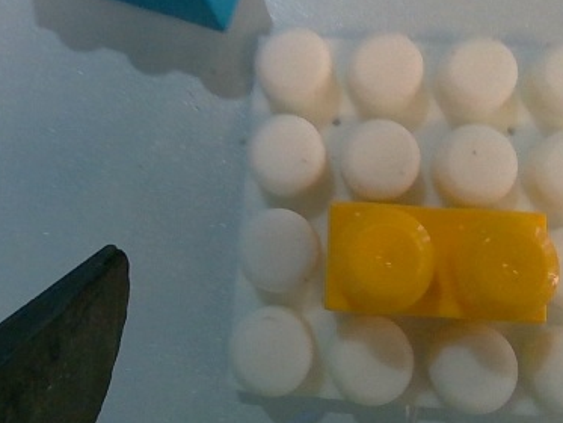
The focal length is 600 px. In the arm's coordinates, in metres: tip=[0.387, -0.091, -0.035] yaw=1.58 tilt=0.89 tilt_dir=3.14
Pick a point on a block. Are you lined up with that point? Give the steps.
Block: at (439, 260)
Going straight down, the gripper lands at: (339, 311)
Error right in the image ≈ 0.027 m
Error up in the image ≈ 0.013 m
Image right, in the arm's axes = (cos(yaw), sin(yaw)) = (cos(1.58), sin(1.58)) = (-0.009, 1.000)
Image up, in the arm's axes = (-sin(yaw), cos(yaw)) = (-1.000, -0.009)
Move = error right × image right + error up × image up = 0.027 × (-0.009, 1.000) + 0.013 × (-1.000, -0.009) = (-0.013, 0.027) m
New position = tip + move = (0.387, -0.091) + (-0.013, 0.027) = (0.374, -0.064) m
Distance to move = √((-0.013)² + 0.027²) = 0.030 m
Lined up (within 0.02 m)? 0.030 ≥ 0.02, so no
